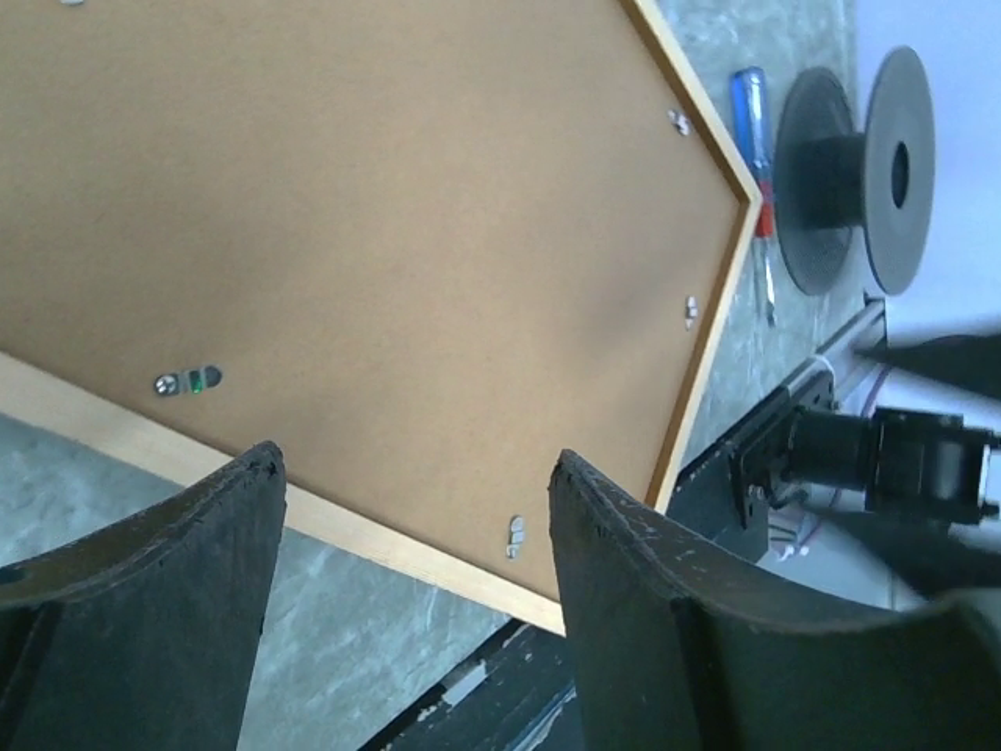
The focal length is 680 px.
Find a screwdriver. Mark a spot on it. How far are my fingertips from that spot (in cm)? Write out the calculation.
Where the fingertips would meet: at (417, 459), depth ≈ 14.9 cm
Screwdriver: at (748, 79), depth ≈ 47.5 cm
Ahead = object depth − fingertip depth = 47.5 − 14.9 = 32.6 cm
Right of the fingertips ≈ 22.1 cm
Down from the fingertips ≈ -23.1 cm
Distance = √(ahead² + right² + down²) = √(32.6² + 22.1² + (-23.1)²) = 45.7 cm
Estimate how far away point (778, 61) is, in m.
0.53
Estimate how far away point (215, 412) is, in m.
0.24
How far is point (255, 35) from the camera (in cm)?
24.2
